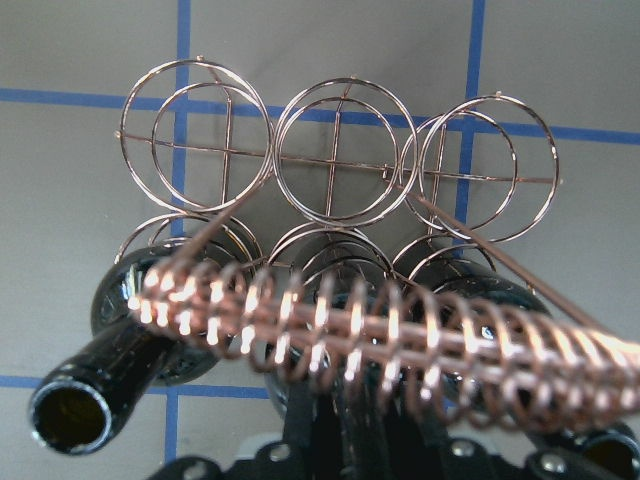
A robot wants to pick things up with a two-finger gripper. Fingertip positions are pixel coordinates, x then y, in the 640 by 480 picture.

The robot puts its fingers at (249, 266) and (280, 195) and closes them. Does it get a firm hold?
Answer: No

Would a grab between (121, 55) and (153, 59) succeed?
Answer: No

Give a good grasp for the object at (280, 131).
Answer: [[256, 152], [294, 162]]

